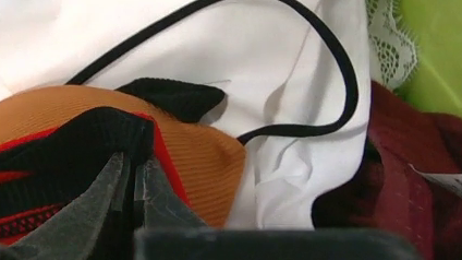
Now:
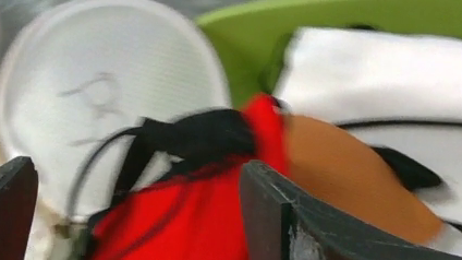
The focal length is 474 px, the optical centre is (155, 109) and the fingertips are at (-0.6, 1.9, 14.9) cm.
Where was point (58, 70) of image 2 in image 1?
out of view
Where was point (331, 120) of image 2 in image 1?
[61, 80]
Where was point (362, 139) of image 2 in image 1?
[103, 85]
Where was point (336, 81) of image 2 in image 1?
[33, 28]
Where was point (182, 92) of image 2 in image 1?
out of view
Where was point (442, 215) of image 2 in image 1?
[238, 132]
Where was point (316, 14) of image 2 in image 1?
out of view
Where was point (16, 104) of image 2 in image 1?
out of view
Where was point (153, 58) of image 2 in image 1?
out of view
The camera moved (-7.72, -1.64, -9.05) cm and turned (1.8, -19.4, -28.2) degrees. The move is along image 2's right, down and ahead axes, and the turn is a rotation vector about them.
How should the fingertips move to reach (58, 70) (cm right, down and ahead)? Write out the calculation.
Same point in image 1: out of view, so can't triangulate
Estimated depth ~ 33.1 cm
Right of the camera = (x - centre x) * depth / focal length = (58 - 155) * 33.1 / 474 = -6.8 cm
Down from the camera = (y - centre y) * depth / focal length = (70 - 109) * 33.1 / 474 = -2.7 cm
Offset = (right, down, depth) - fingertips = (-6.8, -2.7, 33.1) - (-0.6, 1.9, 14.9) = (-6.2, -4.6, 18.2) cm
Would closing now pinch that exact spot? no
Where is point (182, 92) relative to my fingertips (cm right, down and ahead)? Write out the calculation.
Same point in image 1: out of view, so can't triangulate
Estimated depth ~ 32.3 cm
Right of the camera = (x - centre x) * depth / focal length = (182 - 155) * 32.3 / 474 = 1.8 cm
Down from the camera = (y - centre y) * depth / focal length = (92 - 109) * 32.3 / 474 = -1.2 cm
Offset = (right, down, depth) - fingertips = (1.8, -1.2, 32.3) - (-0.6, 1.9, 14.9) = (2.4, -3.1, 17.4) cm
Would closing now pinch that exact spot? no
